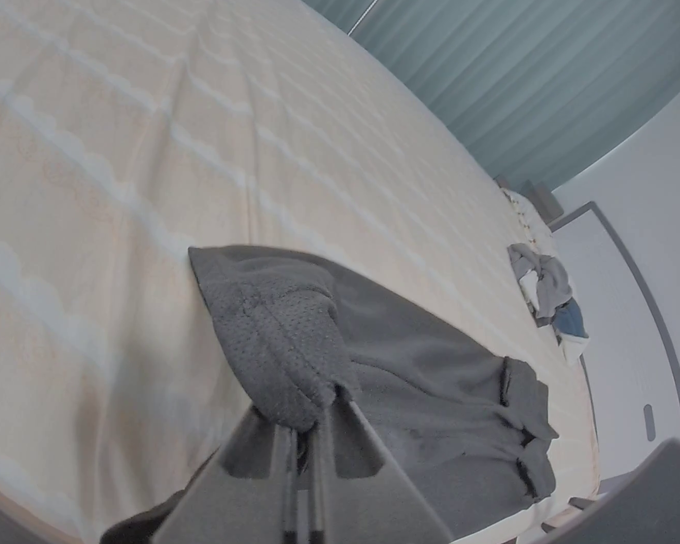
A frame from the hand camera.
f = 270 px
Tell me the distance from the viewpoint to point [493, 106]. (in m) 1.290 m, roughly.
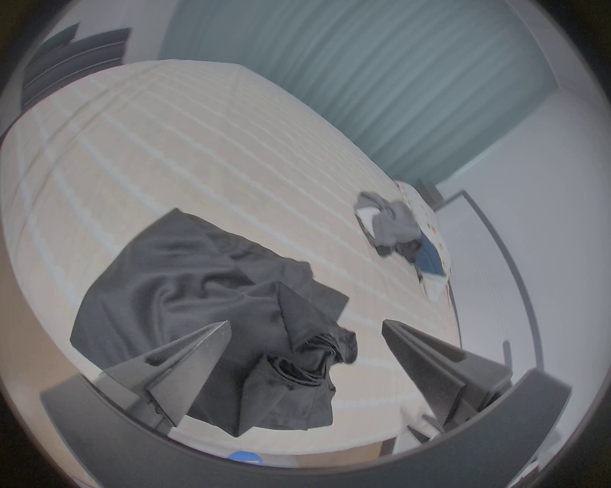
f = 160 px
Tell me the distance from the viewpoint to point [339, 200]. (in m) 0.458 m, roughly.
